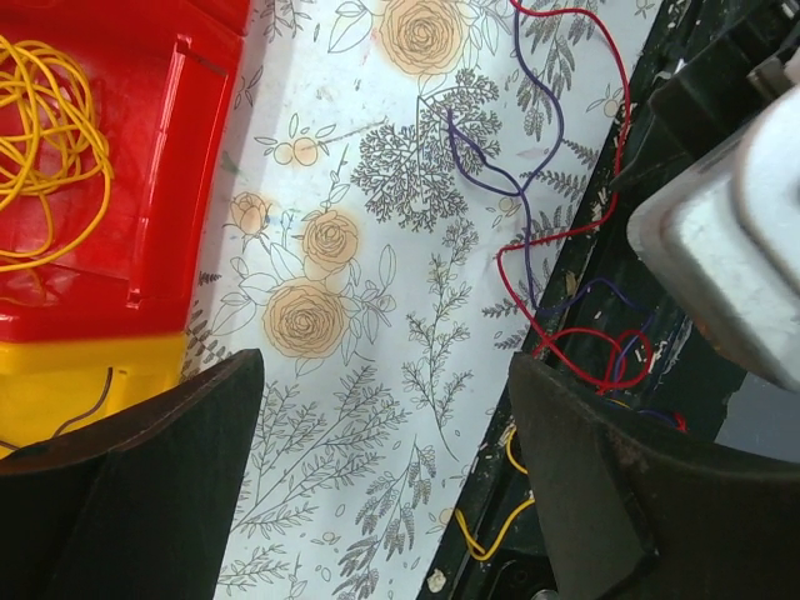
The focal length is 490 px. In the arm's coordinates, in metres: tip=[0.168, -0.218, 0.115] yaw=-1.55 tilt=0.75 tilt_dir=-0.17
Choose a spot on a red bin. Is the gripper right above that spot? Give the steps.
Red bin: at (164, 188)
Where the gripper would land: (352, 312)
Gap right in the picture ≈ -0.074 m
Gap up in the picture ≈ 0.055 m
Picture right, in the arm's axes = (cos(yaw), sin(yaw)) = (cos(-1.55), sin(-1.55)) = (0.021, -1.000)
Picture up, in the arm's axes = (-sin(yaw), cos(yaw)) = (1.000, 0.021)
Move = gap right × picture right + gap up × picture up = -0.074 × (0.021, -1.000) + 0.055 × (1.000, 0.021) = (0.053, 0.075) m
Goal = tip + move = (0.168, -0.218) + (0.053, 0.075) = (0.221, -0.143) m
Distance to move = √(0.053² + 0.075²) = 0.092 m
Lined up (within 0.02 m)? 0.092 ≥ 0.02, so no
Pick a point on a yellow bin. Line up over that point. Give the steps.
Yellow bin: at (126, 363)
Where the gripper would land: (352, 312)
Gap right in the picture ≈ -0.090 m
Gap up in the picture ≈ -0.010 m
Picture right, in the arm's axes = (cos(yaw), sin(yaw)) = (cos(-1.55), sin(-1.55)) = (0.021, -1.000)
Picture up, in the arm's axes = (-sin(yaw), cos(yaw)) = (1.000, 0.021)
Move = gap right × picture right + gap up × picture up = -0.090 × (0.021, -1.000) + (-0.010) × (1.000, 0.021) = (-0.012, 0.090) m
Goal = tip + move = (0.168, -0.218) + (-0.012, 0.090) = (0.156, -0.128) m
Distance to move = √((-0.012)² + 0.090²) = 0.091 m
Lined up before moving (within 0.02 m)? 0.091 ≥ 0.02, so no
